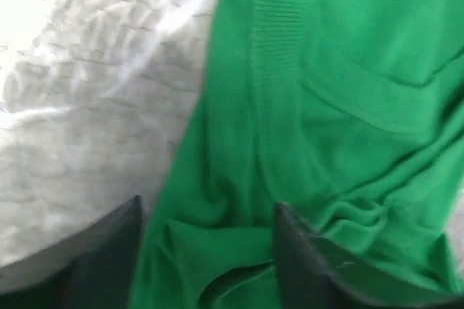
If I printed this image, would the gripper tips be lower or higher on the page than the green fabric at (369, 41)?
lower

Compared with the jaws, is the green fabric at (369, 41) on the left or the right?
right

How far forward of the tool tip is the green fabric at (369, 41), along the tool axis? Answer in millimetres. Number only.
81

